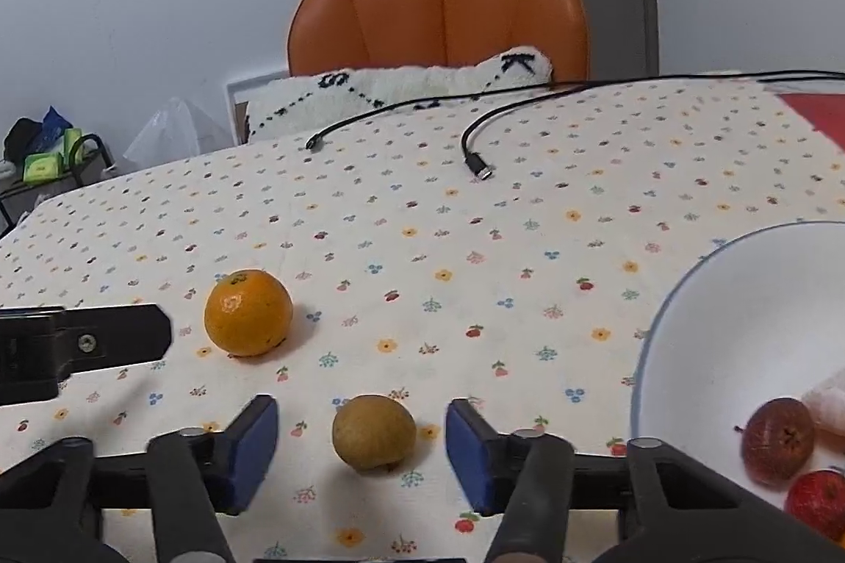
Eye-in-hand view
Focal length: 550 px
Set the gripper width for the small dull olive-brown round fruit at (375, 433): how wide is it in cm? A grasp on the small dull olive-brown round fruit at (375, 433) requires a jaw opening of about 2.8 centimetres.
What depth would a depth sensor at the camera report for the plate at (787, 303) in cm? The distance between the lens and the plate at (787, 303) is 16.3 centimetres.
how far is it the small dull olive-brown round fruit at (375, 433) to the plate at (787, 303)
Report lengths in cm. The real-world distance between the small dull olive-brown round fruit at (375, 433) and the plate at (787, 303) is approximately 16.4 centimetres.
